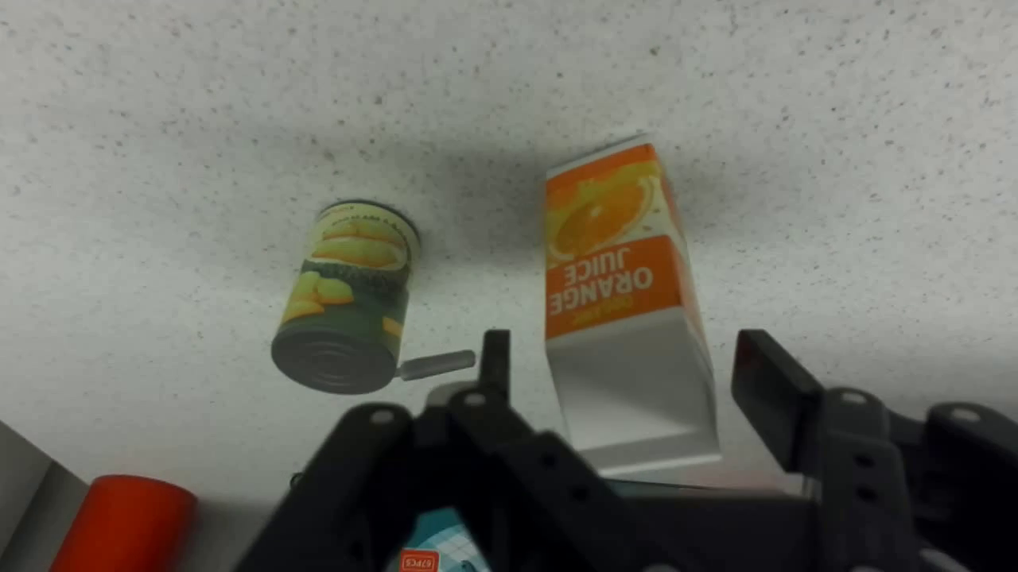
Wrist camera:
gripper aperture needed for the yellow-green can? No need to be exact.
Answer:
That'd be about 4 cm.
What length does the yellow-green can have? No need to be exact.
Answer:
That's around 7 cm.
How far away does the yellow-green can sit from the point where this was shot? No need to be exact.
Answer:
Somewhere near 20 cm.
